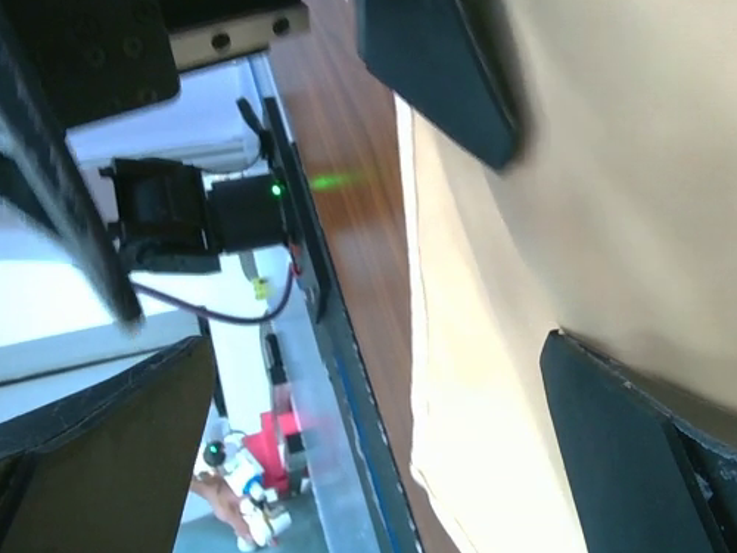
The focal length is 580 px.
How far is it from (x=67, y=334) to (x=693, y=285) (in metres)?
2.639

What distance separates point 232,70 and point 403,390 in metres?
0.553

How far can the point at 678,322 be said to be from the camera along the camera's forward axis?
10.6 cm

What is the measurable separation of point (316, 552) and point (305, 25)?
1020mm

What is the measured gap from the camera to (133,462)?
0.102 m

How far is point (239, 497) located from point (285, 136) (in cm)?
64.0

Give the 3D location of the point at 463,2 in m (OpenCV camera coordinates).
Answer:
(0.022, -0.063, 0.133)

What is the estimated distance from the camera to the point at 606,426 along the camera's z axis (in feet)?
0.354

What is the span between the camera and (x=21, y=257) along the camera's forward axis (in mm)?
404

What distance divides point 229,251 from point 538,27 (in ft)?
1.234

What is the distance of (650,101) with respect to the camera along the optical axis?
0.101 metres

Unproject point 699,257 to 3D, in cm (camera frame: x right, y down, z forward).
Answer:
(5.7, -0.3, 9.8)

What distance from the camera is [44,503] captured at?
0.077m

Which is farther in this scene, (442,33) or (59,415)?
(442,33)

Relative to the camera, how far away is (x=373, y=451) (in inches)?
15.66

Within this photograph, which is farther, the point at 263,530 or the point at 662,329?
the point at 263,530

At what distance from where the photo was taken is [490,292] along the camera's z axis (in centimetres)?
18.0

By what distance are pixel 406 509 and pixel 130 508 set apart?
27.6cm

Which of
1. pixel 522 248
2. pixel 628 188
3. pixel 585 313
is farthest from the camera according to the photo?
pixel 522 248

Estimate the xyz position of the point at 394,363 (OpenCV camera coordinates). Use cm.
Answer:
(1.4, 4.7, 31.4)

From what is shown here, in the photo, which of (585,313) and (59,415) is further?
(585,313)

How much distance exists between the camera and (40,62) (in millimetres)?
144

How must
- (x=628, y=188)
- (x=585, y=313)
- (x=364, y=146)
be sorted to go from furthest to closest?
1. (x=364, y=146)
2. (x=585, y=313)
3. (x=628, y=188)
